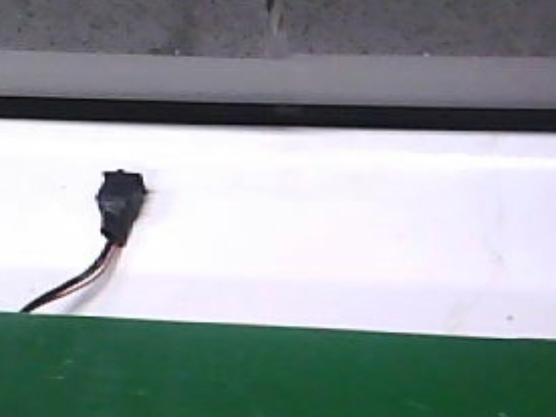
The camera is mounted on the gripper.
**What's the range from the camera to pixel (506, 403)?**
Close to 340 millimetres.

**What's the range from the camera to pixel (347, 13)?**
Close to 470 millimetres.

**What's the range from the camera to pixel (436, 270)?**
Close to 467 millimetres.

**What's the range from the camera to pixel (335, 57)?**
Close to 507 millimetres.

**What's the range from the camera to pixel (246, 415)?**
Close to 349 millimetres.

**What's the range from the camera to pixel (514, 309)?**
Close to 447 millimetres.

